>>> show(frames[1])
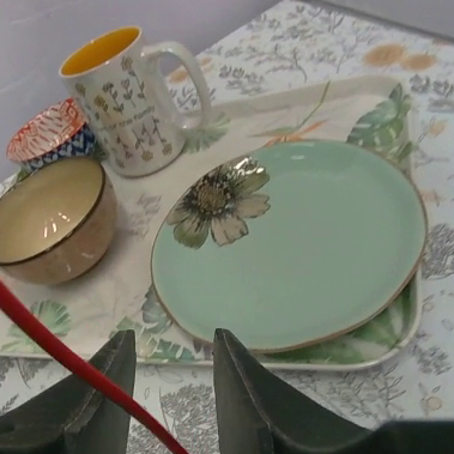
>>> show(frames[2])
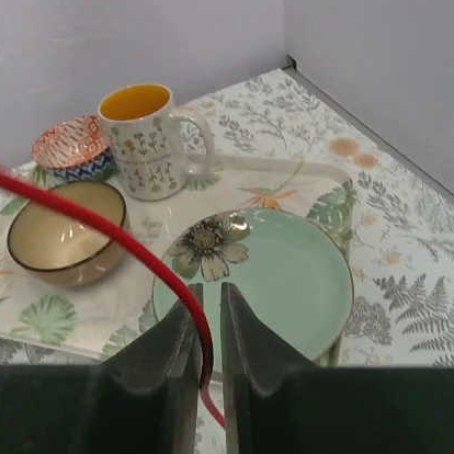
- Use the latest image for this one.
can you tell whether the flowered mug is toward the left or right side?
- left
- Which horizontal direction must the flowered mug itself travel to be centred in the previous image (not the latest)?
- right
